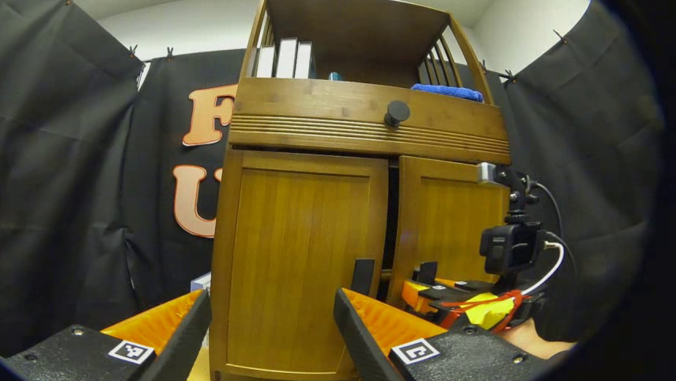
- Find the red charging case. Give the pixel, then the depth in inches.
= No red charging case visible.
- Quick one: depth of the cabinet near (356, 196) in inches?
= 16.2
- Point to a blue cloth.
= (447, 91)
